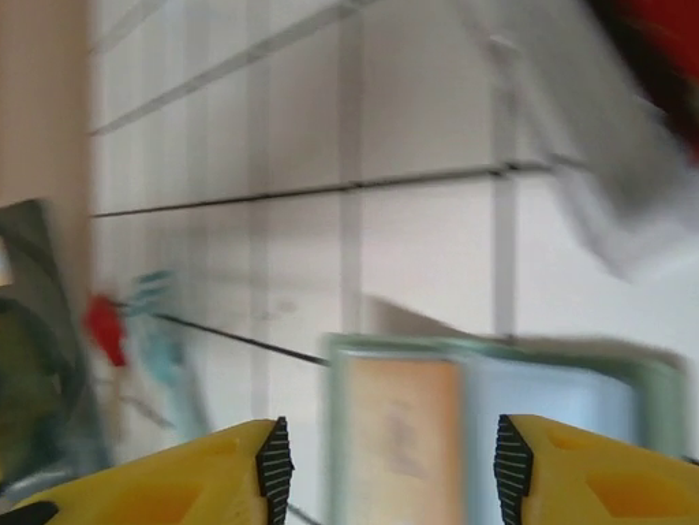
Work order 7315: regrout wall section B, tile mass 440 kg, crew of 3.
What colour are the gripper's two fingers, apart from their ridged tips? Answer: Yellow
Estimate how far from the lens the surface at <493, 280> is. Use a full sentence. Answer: The estimated depth of the surface at <493, 280> from the camera is 22.4 cm.
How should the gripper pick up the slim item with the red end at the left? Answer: Grip it gently across its narrow part.
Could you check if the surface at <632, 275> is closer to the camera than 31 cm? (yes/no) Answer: Yes.
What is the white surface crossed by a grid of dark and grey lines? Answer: It looks like a tiled surface, with lines of grout between the tiles.
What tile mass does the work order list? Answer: 440 kg
